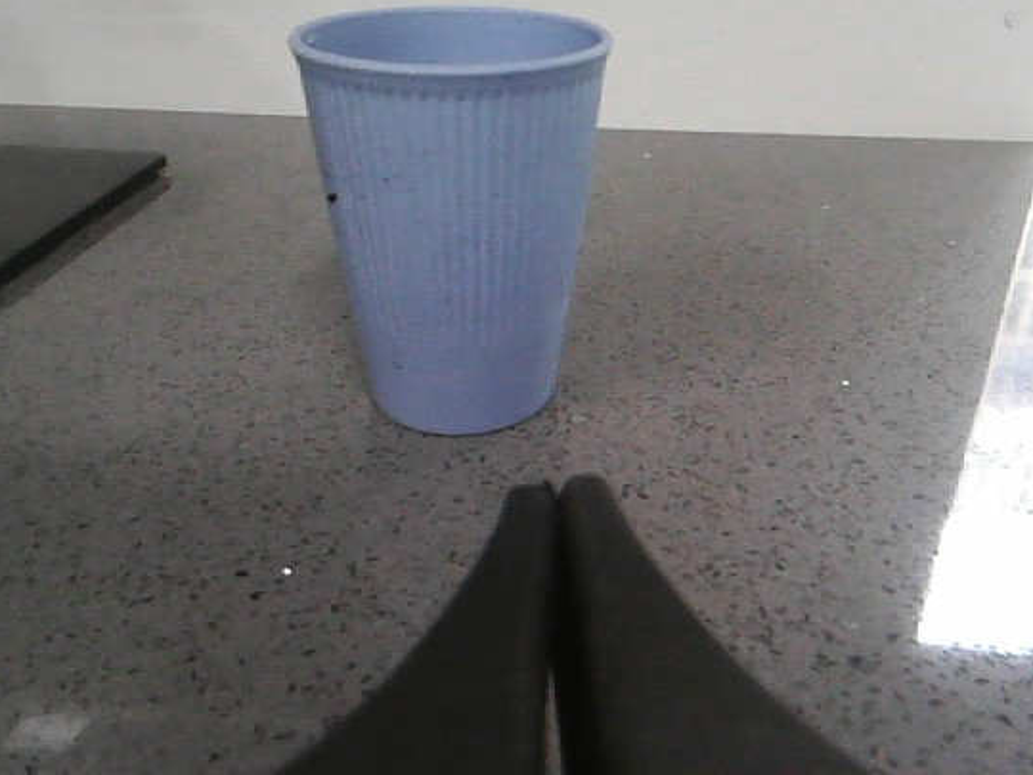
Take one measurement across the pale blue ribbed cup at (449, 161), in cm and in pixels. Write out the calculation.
True span ≈ 12.9 cm
Edges: (449, 8), (449, 433)
Span in pixels = 433 - 8 = 425 px
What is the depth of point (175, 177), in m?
0.466
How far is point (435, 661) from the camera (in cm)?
7.1
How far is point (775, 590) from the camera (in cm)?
21.7
